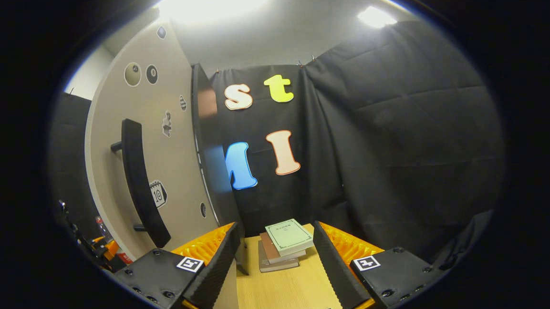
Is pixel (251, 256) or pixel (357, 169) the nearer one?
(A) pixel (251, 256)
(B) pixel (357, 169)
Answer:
A
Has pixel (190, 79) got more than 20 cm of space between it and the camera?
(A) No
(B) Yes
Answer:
B
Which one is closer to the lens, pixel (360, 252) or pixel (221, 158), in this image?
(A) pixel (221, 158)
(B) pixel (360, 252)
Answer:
B
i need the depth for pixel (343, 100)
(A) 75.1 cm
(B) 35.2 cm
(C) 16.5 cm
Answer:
A
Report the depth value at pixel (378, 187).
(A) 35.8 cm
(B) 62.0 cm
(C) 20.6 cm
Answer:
B
